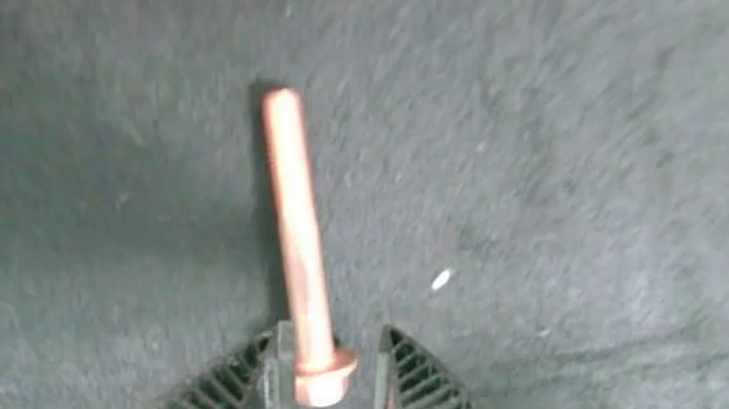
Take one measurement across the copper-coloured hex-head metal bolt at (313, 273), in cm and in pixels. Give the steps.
Real size ≈ 7.3 cm
Endpoints: (293, 90), (329, 405)
Apparent size = √((329 − 293)² + (405 − 90)²) = 317 px
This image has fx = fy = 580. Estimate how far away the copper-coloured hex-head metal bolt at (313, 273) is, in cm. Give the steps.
Distance from the camera = focal length × real size / apparent size = 580 × 7.3 / 317 = 13.4 cm
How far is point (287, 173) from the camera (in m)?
0.136
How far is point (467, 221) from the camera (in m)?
0.144
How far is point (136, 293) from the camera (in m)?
0.149
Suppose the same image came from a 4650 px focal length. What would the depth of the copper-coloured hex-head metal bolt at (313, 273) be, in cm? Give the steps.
Distance from the camera = focal length × real size / apparent size = 4650 × 7.3 / 317 = 107.1 cm
